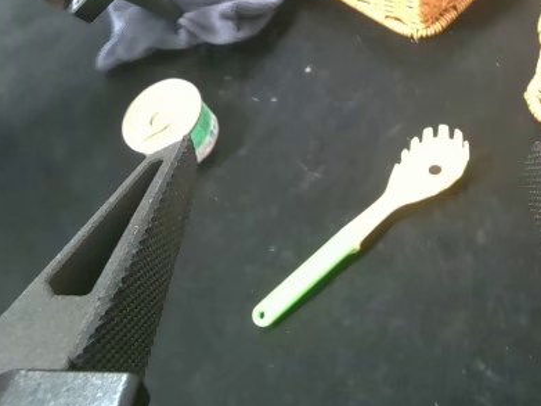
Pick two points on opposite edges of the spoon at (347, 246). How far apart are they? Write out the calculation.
Physical size ≈ 17.5 cm
Edges: (271, 323), (460, 133)
Apparent size = √((460 - 271)² + (323 - 133)²) = 268 px
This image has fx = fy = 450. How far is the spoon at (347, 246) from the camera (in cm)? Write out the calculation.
Distance = focal length · physical size / apparent size = 450 · 17.5 / 268 = 29.4 cm
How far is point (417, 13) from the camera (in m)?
0.334
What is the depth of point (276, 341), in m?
0.276
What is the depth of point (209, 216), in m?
0.329
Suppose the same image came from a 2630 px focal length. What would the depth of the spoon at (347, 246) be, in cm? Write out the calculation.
Distance = focal length · physical size / apparent size = 2630 · 17.5 / 268 = 171.7 cm
